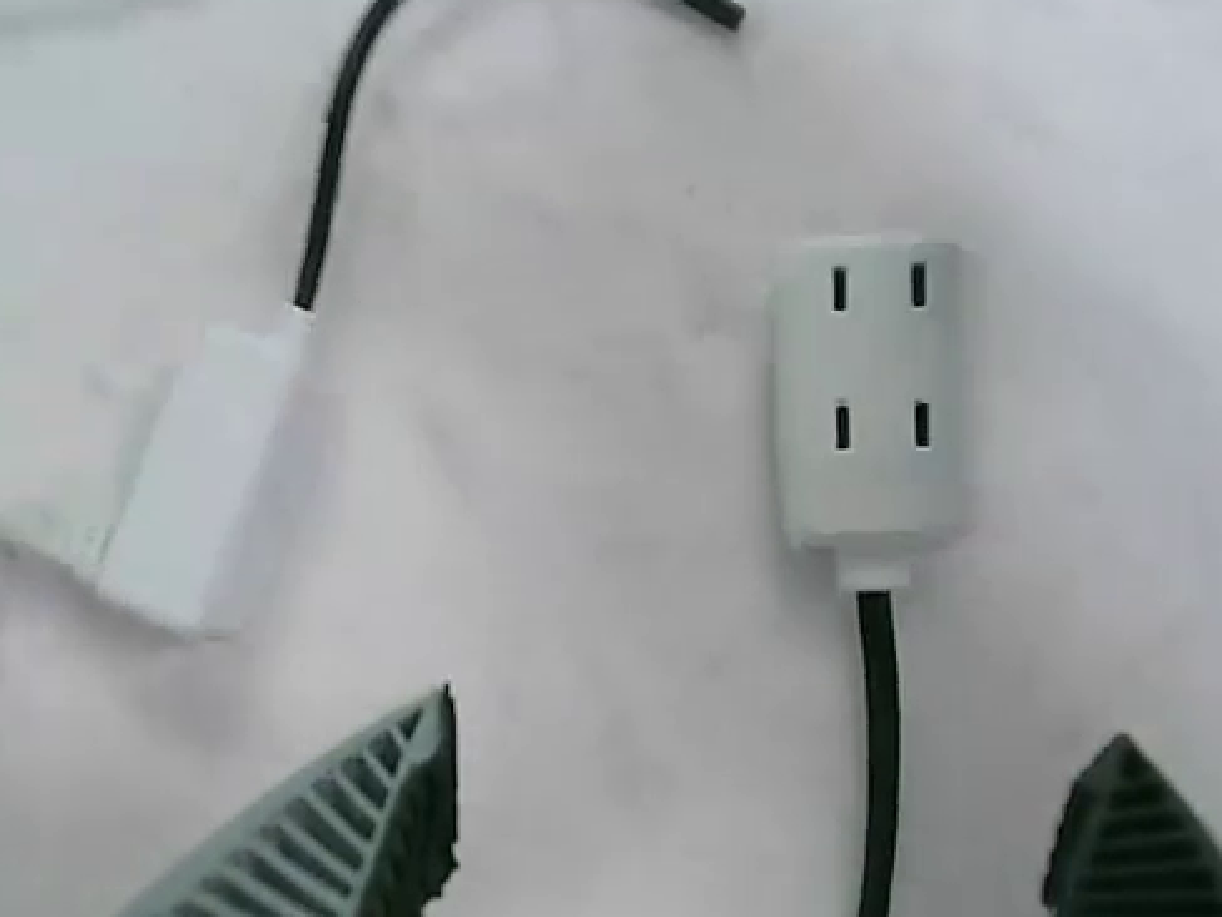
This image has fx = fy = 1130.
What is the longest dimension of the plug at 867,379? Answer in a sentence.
The length of the plug at 867,379 is about 59 mm.
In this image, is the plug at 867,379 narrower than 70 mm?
Yep
